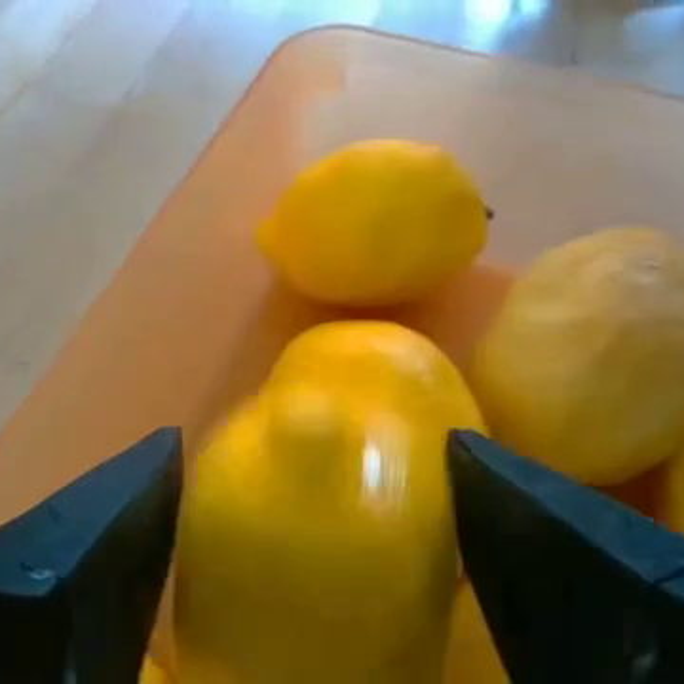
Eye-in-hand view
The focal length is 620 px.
I need to know whether the lemon at <314, 504> is less than 2 inches from the hand's fingertips. Format: JSON

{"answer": true}

